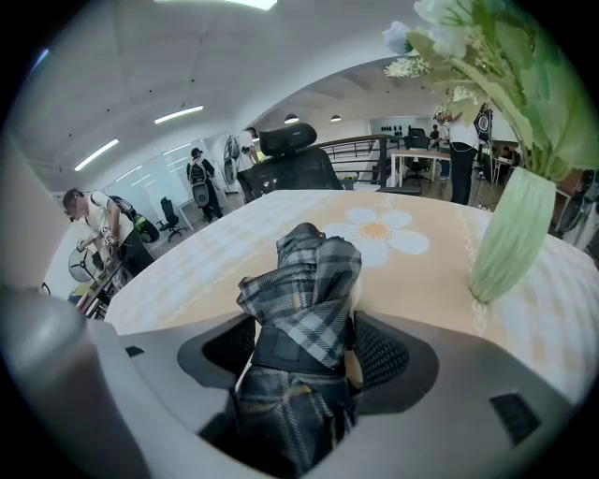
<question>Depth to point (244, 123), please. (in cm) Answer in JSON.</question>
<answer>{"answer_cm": 349}</answer>
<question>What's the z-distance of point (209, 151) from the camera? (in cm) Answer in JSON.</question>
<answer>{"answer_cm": 378}</answer>
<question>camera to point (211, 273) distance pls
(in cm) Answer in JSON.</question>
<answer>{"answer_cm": 25}</answer>
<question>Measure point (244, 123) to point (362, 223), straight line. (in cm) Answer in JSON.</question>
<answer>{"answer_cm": 518}</answer>
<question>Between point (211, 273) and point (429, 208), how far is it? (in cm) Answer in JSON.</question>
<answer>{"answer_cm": 50}</answer>
